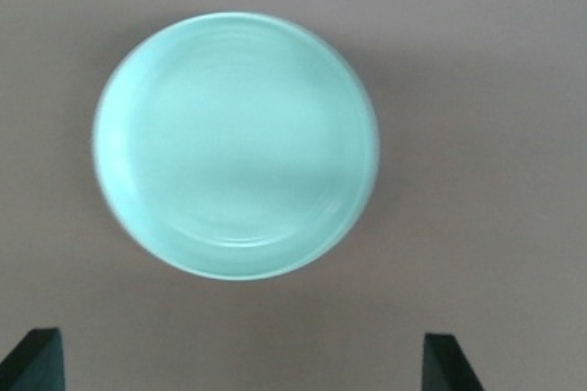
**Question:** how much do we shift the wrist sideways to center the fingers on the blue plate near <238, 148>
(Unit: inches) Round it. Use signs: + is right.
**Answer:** -1

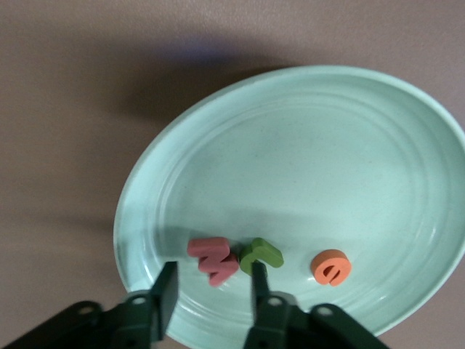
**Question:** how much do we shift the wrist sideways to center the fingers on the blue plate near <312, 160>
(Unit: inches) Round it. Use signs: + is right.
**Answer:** 2

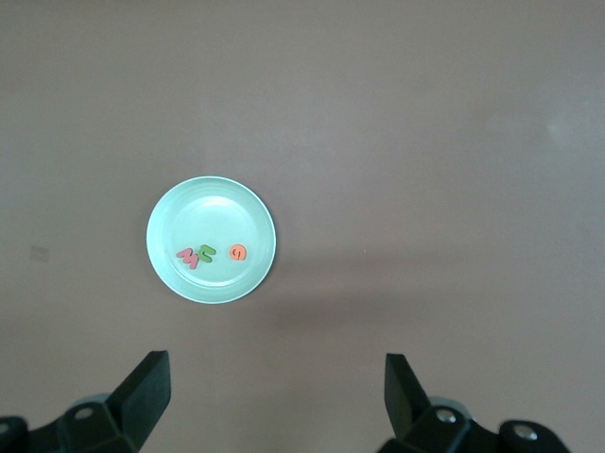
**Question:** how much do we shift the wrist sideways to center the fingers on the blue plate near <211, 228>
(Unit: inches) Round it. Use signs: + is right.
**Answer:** -5

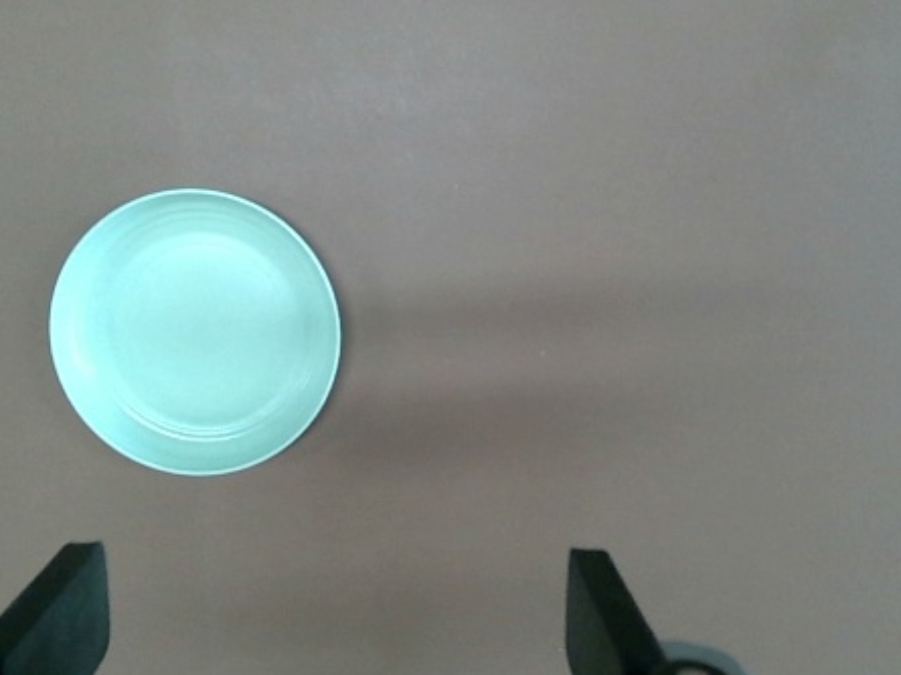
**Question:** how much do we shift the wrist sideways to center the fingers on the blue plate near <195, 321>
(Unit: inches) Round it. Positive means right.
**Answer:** -5

